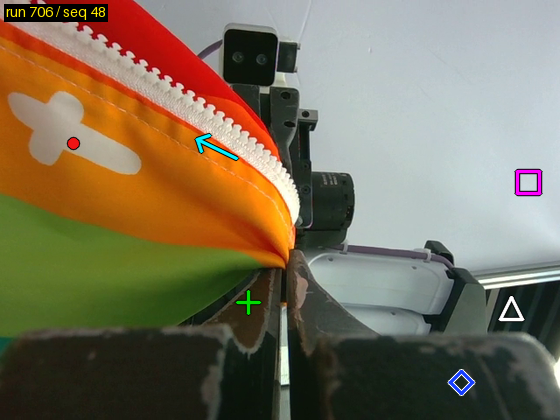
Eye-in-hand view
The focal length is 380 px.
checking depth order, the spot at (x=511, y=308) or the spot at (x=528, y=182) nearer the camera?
the spot at (x=528, y=182)

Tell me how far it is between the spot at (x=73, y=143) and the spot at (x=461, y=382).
11.4 cm

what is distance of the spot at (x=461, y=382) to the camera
3.0 cm

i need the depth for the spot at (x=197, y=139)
11.4 cm

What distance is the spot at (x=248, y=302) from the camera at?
9.3 cm

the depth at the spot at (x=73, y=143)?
11.0 cm

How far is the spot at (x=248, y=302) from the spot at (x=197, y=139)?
5.1 cm

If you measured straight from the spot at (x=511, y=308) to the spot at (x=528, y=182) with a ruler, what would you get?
236.9 cm

